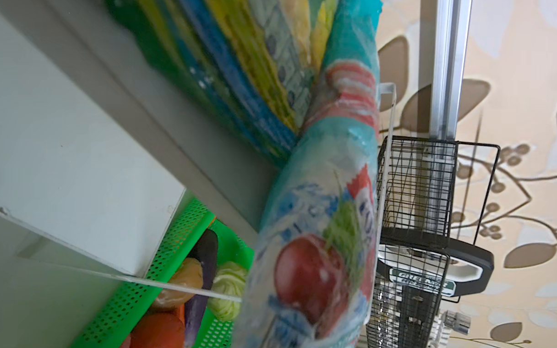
nearer of the surface at 234,151 and the surface at 475,171: surface at 234,151
nearer of the surface at 489,345 and the surface at 445,116: surface at 445,116
nearer of the surface at 394,57 and the surface at 175,111: surface at 175,111
the surface at 330,18 z-depth (centimetres): 11
line length the surface at 489,345 to the surface at 234,151 (centimetres): 88
